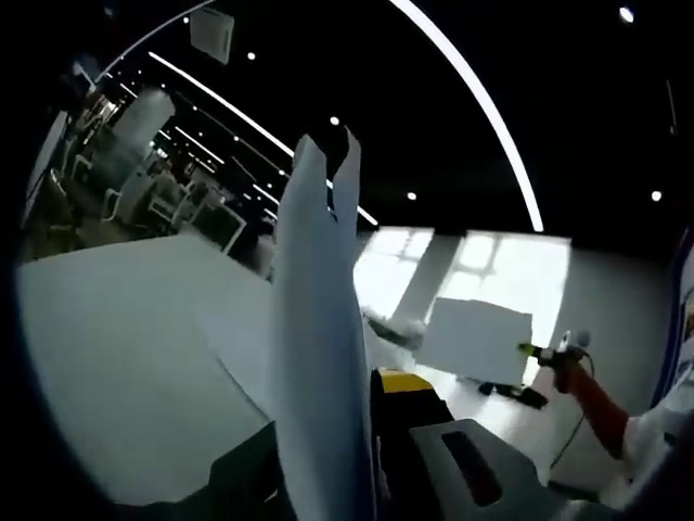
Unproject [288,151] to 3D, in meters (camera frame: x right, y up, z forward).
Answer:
(-1.394, 1.933, 3.542)

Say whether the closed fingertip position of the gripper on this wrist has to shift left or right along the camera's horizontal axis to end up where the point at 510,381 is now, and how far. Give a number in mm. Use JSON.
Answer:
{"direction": "right", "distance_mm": 322}

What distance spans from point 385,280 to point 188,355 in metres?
3.986

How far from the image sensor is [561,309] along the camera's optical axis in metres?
1.757

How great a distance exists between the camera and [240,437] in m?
0.099

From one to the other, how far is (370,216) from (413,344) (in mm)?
2950

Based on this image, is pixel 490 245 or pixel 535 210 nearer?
pixel 535 210

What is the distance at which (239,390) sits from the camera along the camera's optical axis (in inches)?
6.06

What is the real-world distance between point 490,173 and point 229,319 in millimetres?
2807

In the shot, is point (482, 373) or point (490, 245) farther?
point (490, 245)

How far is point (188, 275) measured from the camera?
33.1 centimetres

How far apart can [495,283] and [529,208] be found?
1.067m

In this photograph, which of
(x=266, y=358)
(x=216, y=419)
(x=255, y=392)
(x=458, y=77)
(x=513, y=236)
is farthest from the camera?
(x=513, y=236)

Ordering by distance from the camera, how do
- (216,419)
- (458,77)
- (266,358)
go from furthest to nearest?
(458,77), (266,358), (216,419)

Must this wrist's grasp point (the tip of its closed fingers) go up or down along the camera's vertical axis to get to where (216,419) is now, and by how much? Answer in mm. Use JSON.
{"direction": "down", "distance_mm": 57}

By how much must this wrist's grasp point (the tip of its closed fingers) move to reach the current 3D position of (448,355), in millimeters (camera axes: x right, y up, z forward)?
(195, -175, 364)

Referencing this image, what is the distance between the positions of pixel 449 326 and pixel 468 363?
10.9 cm

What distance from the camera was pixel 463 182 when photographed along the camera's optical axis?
8.731 feet

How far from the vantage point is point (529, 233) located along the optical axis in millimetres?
2527

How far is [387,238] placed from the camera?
15.868 ft

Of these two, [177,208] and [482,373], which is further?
[177,208]

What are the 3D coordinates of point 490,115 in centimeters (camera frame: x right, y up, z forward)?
(95.6, 112.9, 132.2)

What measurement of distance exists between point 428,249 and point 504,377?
349.1 centimetres

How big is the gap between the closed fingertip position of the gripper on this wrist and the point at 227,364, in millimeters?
160

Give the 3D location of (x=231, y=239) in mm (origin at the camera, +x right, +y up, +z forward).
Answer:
(-1114, 176, 1625)

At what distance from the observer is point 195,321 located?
0.210 metres

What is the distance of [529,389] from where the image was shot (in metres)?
1.125
